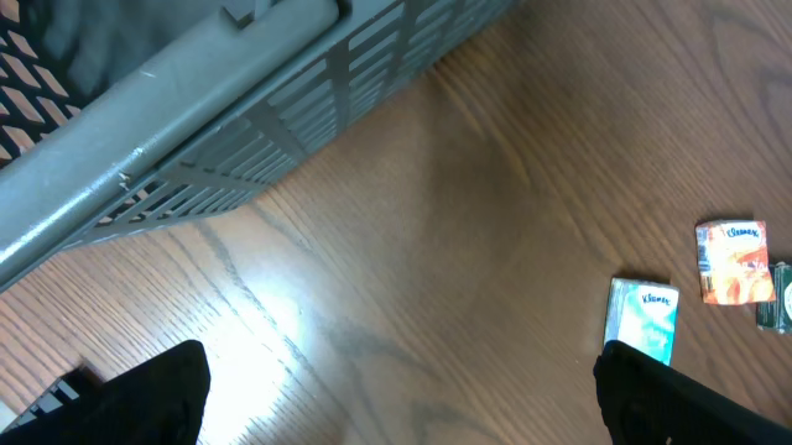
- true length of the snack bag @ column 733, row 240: 7.4 centimeters
